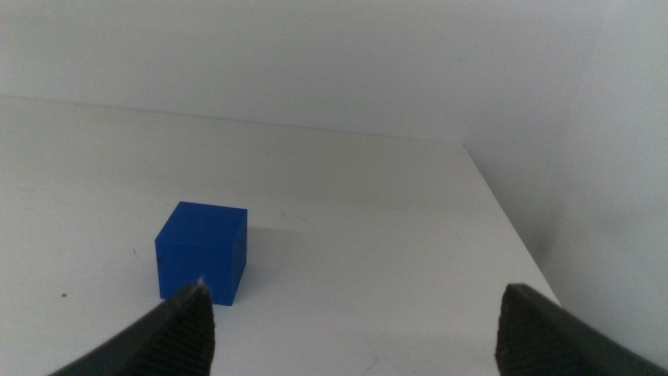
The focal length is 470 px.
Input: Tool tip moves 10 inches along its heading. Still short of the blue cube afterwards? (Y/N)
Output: N
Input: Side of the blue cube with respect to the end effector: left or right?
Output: Left
